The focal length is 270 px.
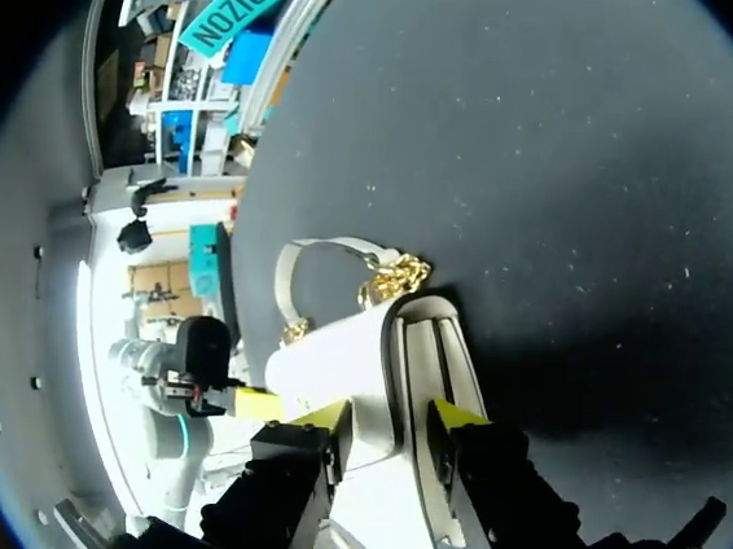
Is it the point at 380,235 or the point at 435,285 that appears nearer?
the point at 435,285

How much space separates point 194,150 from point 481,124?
3.974 metres

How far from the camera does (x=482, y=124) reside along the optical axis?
100mm

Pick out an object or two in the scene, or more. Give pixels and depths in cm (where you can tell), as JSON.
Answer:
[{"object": "chain", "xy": [395, 280]}, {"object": "bag", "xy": [351, 356], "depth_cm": 11.2}]

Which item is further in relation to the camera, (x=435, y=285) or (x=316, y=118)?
(x=316, y=118)

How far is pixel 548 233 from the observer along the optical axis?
0.082 m

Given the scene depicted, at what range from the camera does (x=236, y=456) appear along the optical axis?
1457 millimetres

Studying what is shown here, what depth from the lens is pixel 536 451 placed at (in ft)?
0.264

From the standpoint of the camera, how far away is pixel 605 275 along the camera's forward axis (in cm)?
6.4

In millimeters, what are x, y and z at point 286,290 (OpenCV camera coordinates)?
(-89, 17, 297)

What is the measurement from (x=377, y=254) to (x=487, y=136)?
0.272 ft

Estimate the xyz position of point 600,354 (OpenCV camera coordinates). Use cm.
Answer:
(7.8, 2.5, 6.4)

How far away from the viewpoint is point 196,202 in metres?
2.874

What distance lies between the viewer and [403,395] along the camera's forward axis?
0.093 m

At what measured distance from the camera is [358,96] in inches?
6.98

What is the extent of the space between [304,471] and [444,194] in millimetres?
122

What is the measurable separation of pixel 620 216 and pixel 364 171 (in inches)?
5.84
